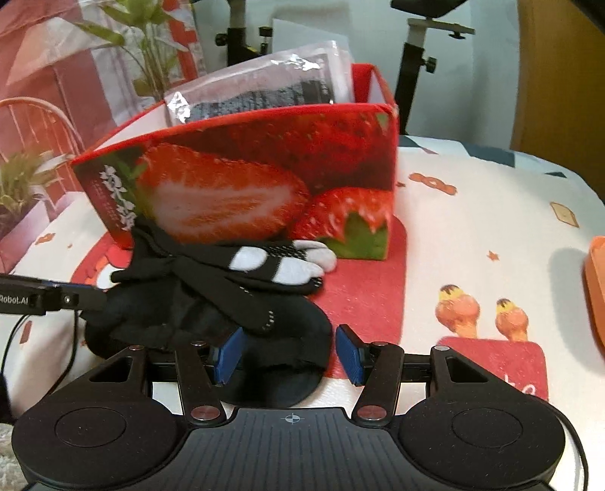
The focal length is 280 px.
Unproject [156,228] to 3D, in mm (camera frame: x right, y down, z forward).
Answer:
(-128, -34, 251)

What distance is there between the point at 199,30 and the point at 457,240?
43.57 inches

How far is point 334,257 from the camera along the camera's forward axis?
0.222 metres

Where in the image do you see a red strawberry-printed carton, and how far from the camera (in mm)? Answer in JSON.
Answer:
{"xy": [265, 181], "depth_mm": 194}

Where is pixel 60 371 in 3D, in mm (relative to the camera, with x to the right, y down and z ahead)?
(-224, 105, 195)

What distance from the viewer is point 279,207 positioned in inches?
8.23

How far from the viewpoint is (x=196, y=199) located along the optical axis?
220 millimetres

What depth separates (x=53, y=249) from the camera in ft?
1.170

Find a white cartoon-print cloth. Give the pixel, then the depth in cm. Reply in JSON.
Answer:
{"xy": [492, 212], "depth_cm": 24.3}

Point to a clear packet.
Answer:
[257, 87]

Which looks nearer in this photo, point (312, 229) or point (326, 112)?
point (326, 112)

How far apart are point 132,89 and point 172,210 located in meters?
0.581

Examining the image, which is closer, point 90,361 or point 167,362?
point 167,362

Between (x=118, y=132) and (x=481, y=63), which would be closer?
(x=118, y=132)

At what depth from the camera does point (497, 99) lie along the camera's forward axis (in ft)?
1.705

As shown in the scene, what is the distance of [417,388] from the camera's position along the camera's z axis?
5.55 inches

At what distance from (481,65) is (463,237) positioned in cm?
88.9

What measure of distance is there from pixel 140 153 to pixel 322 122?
14.8 centimetres

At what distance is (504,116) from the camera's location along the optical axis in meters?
0.489

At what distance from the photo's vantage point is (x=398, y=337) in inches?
6.96
